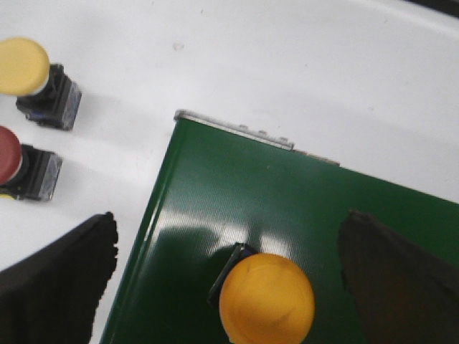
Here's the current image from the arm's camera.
The along-axis distance from the fingertips to the red button at (10,146) works out to 10.0 cm.
The sideways correction needed to align the end effector with the yellow round-capped button at (24,61) is 12.2 cm to the left.
Horizontally, the red button at (10,146) is offset from the gripper to the left.
